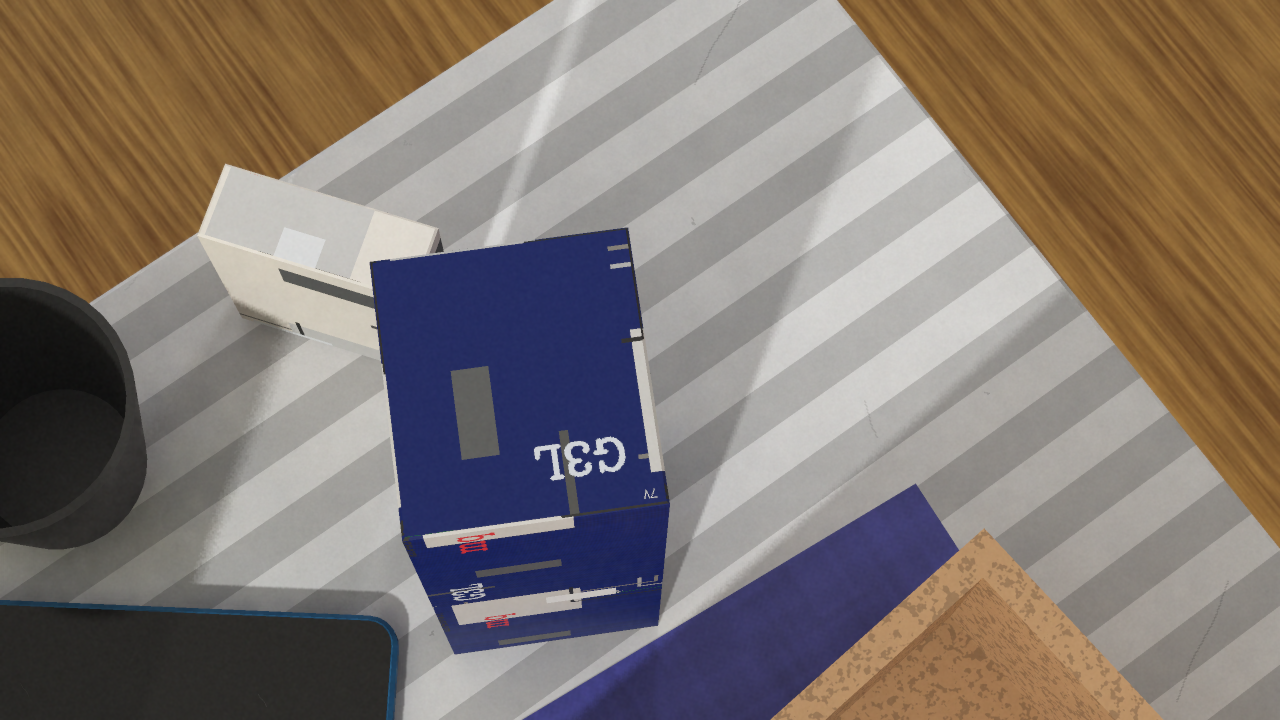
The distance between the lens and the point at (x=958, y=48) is 67.6 inches.
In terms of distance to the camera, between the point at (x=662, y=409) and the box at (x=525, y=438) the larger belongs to the point at (x=662, y=409).
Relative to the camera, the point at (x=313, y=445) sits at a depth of 31.0 inches.
